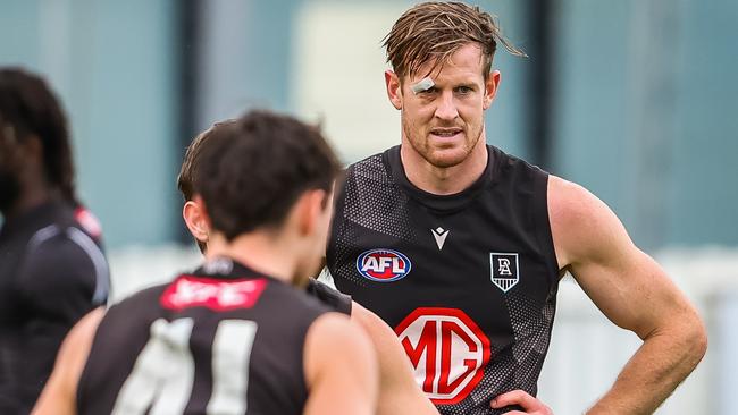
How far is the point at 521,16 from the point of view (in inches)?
1303

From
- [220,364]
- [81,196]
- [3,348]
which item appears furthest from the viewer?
[81,196]

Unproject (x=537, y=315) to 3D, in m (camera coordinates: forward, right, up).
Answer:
(11.77, 0.53, -0.34)

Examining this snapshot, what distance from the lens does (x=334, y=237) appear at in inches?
468

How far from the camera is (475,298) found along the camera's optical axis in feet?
38.3

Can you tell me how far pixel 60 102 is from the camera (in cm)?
1183

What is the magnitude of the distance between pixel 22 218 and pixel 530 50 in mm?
21806

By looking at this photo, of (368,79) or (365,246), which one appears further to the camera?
(368,79)

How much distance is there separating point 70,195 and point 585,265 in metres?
1.63

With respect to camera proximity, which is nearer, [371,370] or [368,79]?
[371,370]

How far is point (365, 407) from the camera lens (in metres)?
7.52

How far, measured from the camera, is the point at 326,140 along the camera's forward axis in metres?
8.07

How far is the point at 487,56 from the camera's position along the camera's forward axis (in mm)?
11711

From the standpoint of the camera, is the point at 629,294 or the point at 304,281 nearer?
the point at 304,281

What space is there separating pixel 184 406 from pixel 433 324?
4091 millimetres

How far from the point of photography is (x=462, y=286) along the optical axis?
11680mm

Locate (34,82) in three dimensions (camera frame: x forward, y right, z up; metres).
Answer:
(11.58, -1.04, 0.39)

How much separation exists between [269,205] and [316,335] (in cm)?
34

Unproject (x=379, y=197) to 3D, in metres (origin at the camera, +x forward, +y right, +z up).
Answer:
(11.98, 0.03, 0.03)

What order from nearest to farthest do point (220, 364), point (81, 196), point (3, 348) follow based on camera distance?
point (220, 364) → point (3, 348) → point (81, 196)

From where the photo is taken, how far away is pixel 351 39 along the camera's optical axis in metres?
33.7

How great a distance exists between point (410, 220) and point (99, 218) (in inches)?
832

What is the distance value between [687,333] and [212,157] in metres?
4.44
